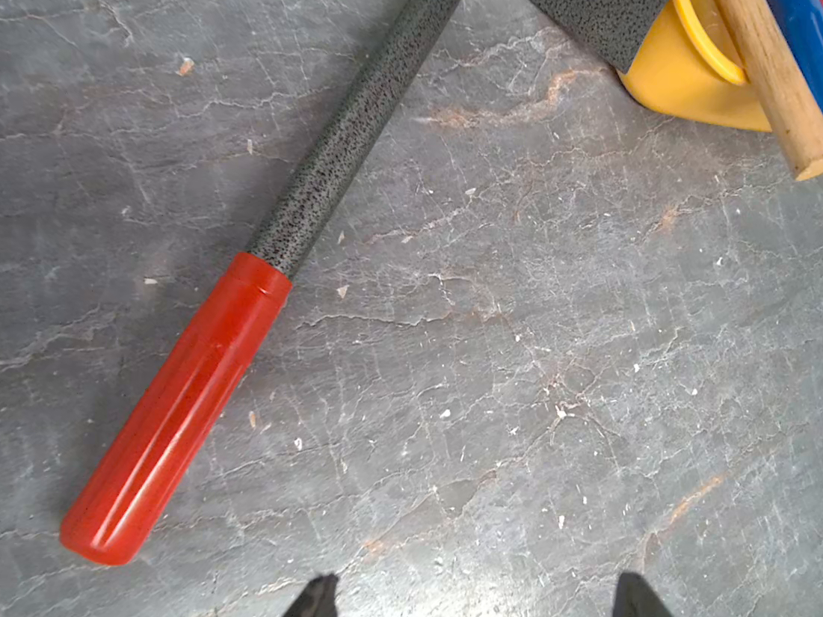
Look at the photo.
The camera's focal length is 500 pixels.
Which side edge of the frame is the wooden handle located at <797, 123> closest to: right or left?
Right.
After a vertical cut through the gripper's center, which piece, left or right, should I keep to hold on to the red grip located at <134, 481>?
Left.
Which side edge of the image, left or right, would the red grip located at <134, 481> reach first if pushed sideways along the shortest route out?
Left.
If the wooden handle located at <797, 123> stays put and the speckled dark shaft located at <324, 176> is nudged so they touch, which way is the speckled dark shaft located at <324, 176> nudged, left or right, as the camera sees it?
Right.
Someone ordered these by distance from the lens, farthest first: the wooden handle located at <797, 123>, then the red grip located at <134, 481>. Is that correct or wrong?
Correct.
If the photo were a map with north at the top, would the wooden handle located at <797, 123> be south of the red grip located at <134, 481>?
No.
